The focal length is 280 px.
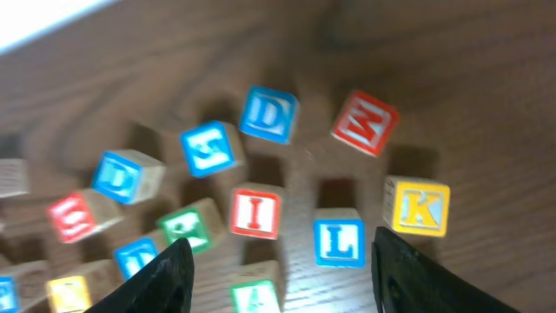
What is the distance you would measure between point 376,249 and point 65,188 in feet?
0.846

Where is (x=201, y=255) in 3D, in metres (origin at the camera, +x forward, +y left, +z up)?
(0.222, 0.059, -0.079)

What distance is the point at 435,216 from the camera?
0.541ft

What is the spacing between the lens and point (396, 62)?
19.6 centimetres

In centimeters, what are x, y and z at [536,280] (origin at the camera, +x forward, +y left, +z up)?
(18.7, -17.4, -8.3)

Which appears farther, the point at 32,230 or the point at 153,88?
the point at 32,230

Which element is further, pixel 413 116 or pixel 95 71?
pixel 95 71

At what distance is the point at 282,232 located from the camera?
0.212 meters

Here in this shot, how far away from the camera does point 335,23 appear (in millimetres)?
202

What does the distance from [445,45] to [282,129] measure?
0.127 meters

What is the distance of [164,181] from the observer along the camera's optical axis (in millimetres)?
225

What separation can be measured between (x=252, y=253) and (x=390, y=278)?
147 mm

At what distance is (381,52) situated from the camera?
0.197m

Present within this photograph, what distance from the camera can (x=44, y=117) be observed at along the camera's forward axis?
241 mm

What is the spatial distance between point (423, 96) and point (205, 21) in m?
0.170

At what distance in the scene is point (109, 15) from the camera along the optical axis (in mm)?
229

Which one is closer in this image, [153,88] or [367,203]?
[367,203]

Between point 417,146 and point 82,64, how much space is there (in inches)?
10.70

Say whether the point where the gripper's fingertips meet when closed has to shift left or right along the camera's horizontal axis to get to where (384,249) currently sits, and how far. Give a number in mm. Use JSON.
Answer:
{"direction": "right", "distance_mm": 34}

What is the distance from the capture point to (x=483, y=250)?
0.191 meters

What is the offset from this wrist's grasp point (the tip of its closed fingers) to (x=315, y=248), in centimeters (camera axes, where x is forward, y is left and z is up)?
(8.2, -2.6, -2.3)

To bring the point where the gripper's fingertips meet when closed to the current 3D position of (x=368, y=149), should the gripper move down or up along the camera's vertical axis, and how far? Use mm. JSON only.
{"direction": "up", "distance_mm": 39}

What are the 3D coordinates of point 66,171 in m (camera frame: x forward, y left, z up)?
(0.239, 0.179, -0.014)

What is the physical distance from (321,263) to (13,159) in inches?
10.46

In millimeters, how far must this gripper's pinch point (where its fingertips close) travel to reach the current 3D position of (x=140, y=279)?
42
